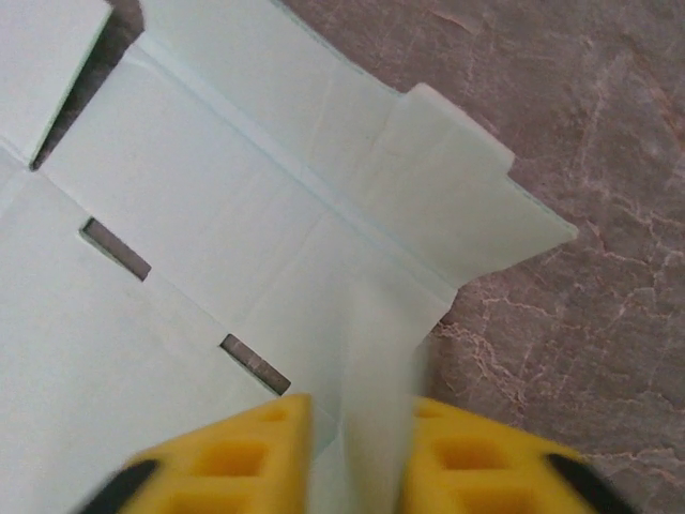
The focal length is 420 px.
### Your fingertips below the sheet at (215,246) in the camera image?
Yes.

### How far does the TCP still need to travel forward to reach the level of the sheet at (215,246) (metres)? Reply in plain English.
Looking down the gripper's axis, the fingertips are behind the sheet at (215,246) by 0.025 m.

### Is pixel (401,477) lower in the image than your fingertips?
Yes.

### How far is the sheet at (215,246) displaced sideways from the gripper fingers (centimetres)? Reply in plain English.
The horizontal offset in the image from the tool tip to the sheet at (215,246) is 3.3 cm left.

